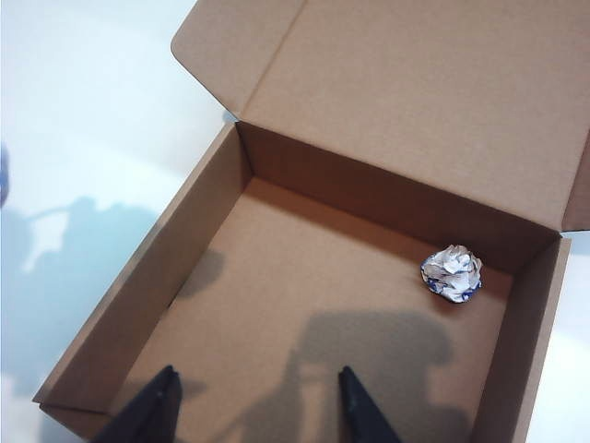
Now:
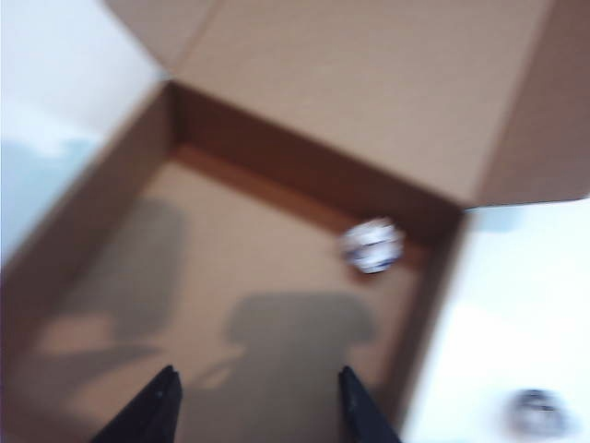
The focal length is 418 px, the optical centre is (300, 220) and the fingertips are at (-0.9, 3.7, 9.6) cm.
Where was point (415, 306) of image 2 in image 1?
[501, 336]
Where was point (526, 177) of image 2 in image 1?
out of view
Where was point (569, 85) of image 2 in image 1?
out of view
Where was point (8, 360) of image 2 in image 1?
[106, 386]
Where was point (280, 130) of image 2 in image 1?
[350, 161]
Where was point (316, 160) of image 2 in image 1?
[389, 188]
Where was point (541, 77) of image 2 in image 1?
out of view
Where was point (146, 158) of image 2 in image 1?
[222, 193]
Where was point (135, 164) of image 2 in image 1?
[213, 200]
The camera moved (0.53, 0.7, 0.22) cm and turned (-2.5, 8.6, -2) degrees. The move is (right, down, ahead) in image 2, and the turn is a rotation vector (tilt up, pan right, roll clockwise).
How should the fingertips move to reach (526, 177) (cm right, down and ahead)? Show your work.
Match in image 1: out of view, so can't triangulate
Estimated depth ≈ 22.0 cm
Right of the camera = (x - centre x) × depth / focal length = (526 - 300) × 22.0 / 418 = 11.9 cm
Down from the camera = (y - centre y) × depth / focal length = (177 - 220) × 22.0 / 418 = -2.3 cm
Offset = (right, down, depth) - fingertips = (11.9, -2.3, 22.0) - (-0.9, 3.7, 9.6) = (12.8, -6.0, 12.4) cm
If I closed now, would that point be between the fingertips? no
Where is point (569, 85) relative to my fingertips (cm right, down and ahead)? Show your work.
Match in image 1: out of view, so can't triangulate
Estimated depth ≈ 23.1 cm
Right of the camera = (x - centre x) × depth / focal length = (569 - 300) × 23.1 / 418 = 14.9 cm
Down from the camera = (y - centre y) × depth / focal length = (85 - 220) × 23.1 / 418 = -7.5 cm
Offset = (right, down, depth) - fingertips = (14.9, -7.5, 23.1) - (-0.9, 3.7, 9.6) = (15.8, -11.2, 13.5) cm
If I closed now, would that point be between the fingertips? no
